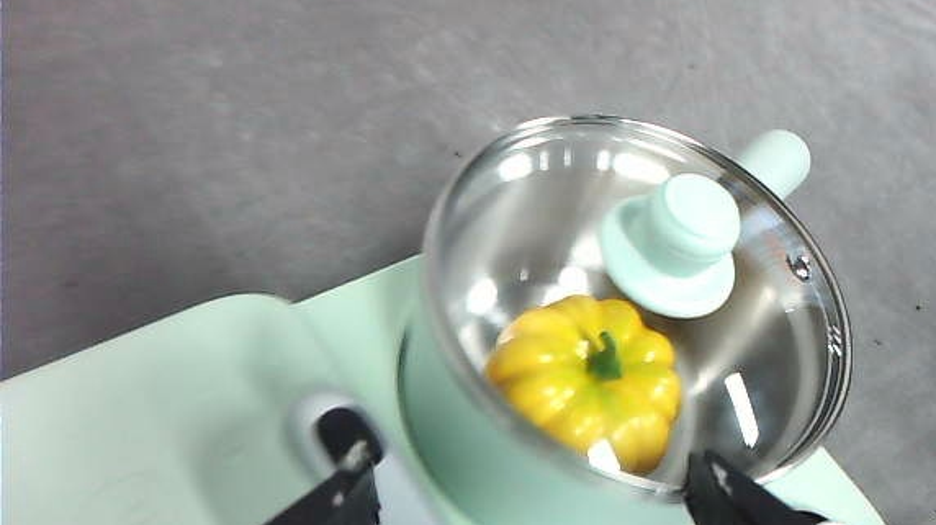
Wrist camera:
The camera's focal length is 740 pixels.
### Filling the blank in 'the lid seen at column 769, row 380 is to the ___ of the steamer seen at column 491, row 471', which word makes it false, left or right?
A: right
B: left
B

### If this image were projected onto a see-through screen, is the lid seen at column 769, row 380 on the right or left for viewers behind the screen?
A: left
B: right
A

### Suppose the picture is drawn on a screen starting at its bottom row. Which shows up first, the steamer seen at column 491, row 471 or the lid seen at column 769, row 380?
A: the lid
B: the steamer
B

